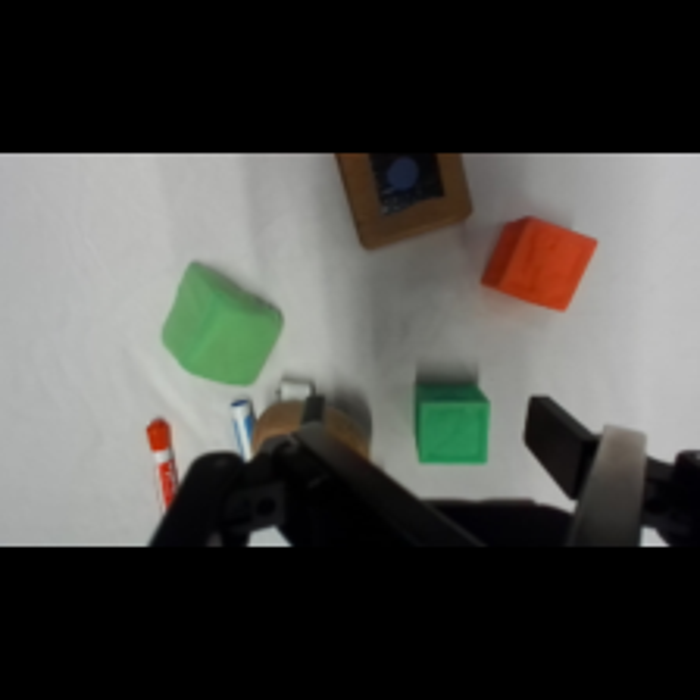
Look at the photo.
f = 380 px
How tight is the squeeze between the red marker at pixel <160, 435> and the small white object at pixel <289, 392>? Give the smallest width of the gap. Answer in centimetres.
12 centimetres
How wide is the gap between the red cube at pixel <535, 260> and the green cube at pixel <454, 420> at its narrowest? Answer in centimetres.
8 centimetres
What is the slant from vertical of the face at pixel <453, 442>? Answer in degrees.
88°
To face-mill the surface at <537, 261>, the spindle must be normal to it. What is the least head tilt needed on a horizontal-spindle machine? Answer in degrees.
89°
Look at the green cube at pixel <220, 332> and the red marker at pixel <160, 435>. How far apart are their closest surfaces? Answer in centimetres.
8 centimetres
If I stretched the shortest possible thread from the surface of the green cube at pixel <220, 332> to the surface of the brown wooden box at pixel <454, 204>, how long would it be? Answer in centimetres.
9 centimetres
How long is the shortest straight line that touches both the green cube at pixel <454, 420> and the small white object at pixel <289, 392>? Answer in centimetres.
9 centimetres
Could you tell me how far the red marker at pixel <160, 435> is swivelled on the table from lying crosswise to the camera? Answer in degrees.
84°
